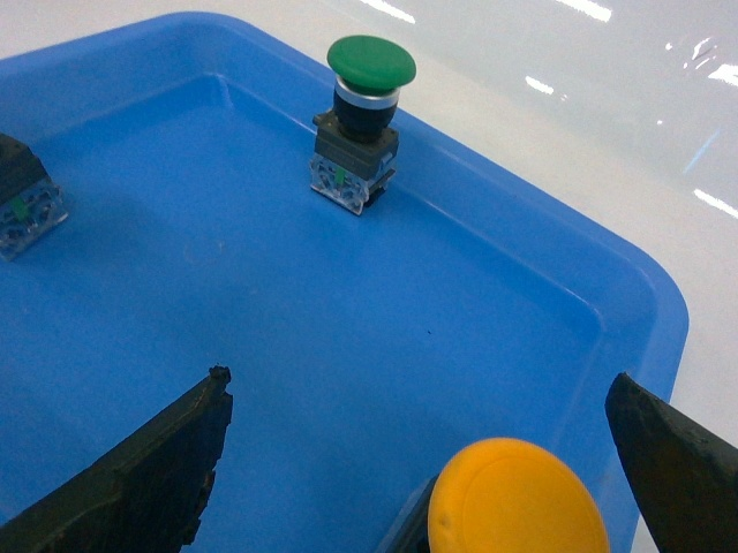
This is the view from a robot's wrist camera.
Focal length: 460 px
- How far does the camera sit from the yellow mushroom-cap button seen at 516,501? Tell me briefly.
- 3.6 inches from the camera.
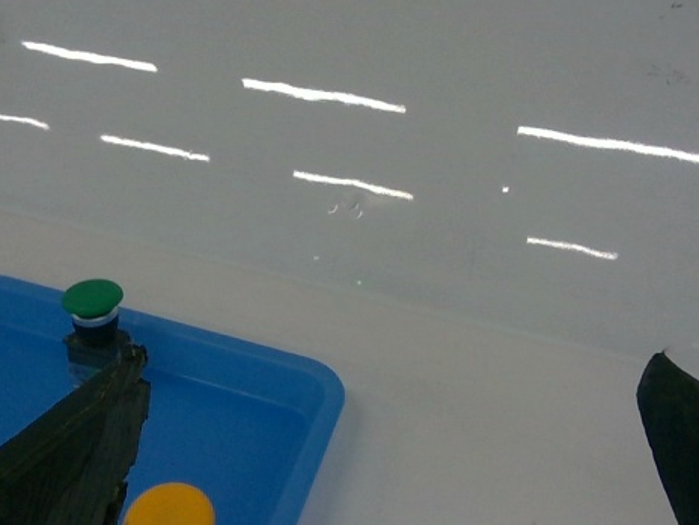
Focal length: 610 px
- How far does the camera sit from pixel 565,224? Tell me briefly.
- 20.9 inches from the camera.
